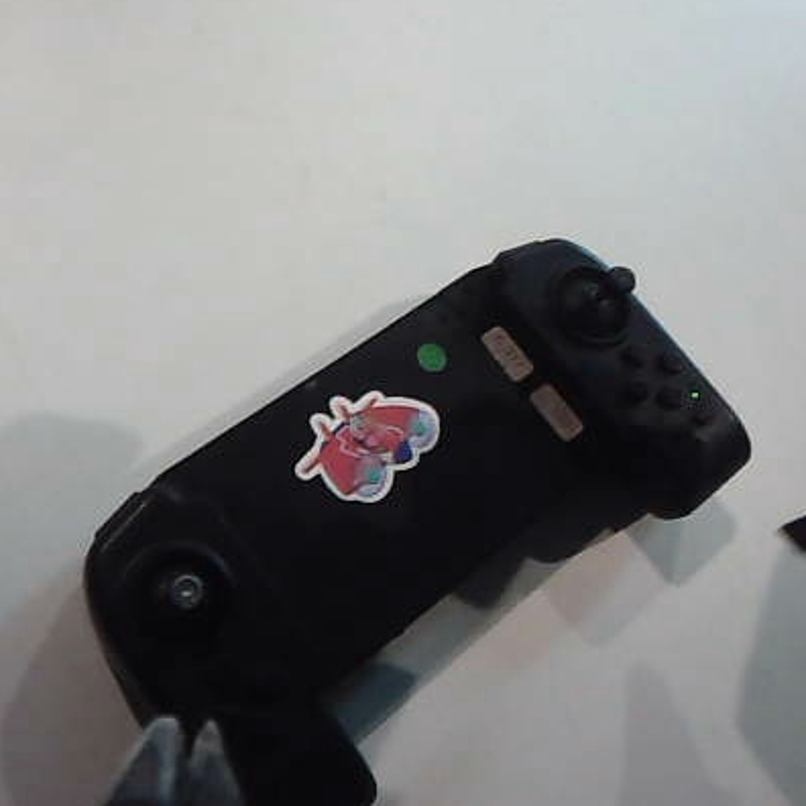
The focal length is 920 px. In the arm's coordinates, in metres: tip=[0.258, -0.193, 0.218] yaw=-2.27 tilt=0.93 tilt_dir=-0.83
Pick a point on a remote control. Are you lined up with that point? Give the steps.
Remote control: pixel (300, 540)
Going straight down, the gripper lands at: (118, 785)
Error right in the image: about 0.046 m
Error up in the image: about 0.066 m
Image right, in the arm's axes = (cos(yaw), sin(yaw)) = (cos(-2.27), sin(-2.27)) = (-0.644, -0.765)
Image up, in the arm's axes = (-sin(yaw), cos(yaw)) = (0.765, -0.644)
Move = error right * image right + error up * image up = 0.046 * (-0.644, -0.765) + 0.066 * (0.765, -0.644) = (0.021, -0.078) m
New position = tip + move = (0.258, -0.193) + (0.021, -0.078) = (0.279, -0.271) m
Length of the move = sqrt(0.021^2 + (-0.078)^2) = 0.081 m
Lined up (within 0.02 m)? 0.081 >= 0.02, so no
